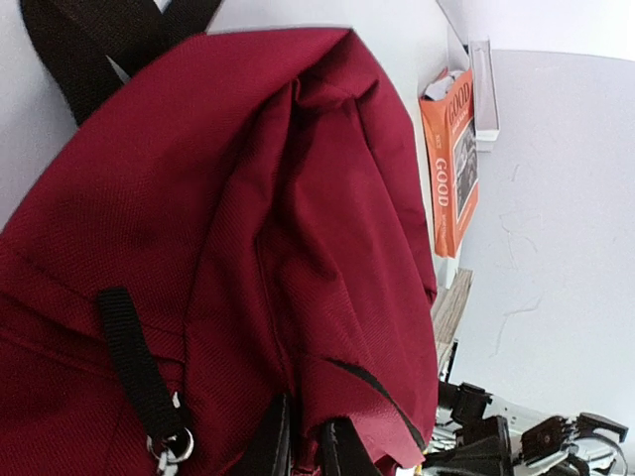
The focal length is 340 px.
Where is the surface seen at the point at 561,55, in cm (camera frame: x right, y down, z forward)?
(59.7, -41.9, 56.9)

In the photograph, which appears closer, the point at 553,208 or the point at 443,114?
the point at 443,114

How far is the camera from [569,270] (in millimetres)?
626

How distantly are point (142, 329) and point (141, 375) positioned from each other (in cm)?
1.5

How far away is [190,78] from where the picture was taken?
0.322 feet

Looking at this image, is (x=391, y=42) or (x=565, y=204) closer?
(x=391, y=42)

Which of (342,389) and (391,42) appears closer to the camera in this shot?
(342,389)

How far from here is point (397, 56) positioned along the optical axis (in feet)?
1.074

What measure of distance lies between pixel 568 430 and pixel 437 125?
0.373 meters

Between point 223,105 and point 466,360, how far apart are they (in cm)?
90.5

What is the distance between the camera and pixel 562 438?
0.610 feet

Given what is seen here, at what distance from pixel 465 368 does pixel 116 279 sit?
36.26 inches

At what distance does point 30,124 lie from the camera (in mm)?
90

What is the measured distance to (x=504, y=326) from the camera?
0.729 metres

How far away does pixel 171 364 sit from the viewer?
0.323ft

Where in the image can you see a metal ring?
[174,446]

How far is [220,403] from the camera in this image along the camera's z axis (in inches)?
3.61

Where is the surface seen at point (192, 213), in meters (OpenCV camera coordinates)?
(-0.040, -0.006, 0.113)
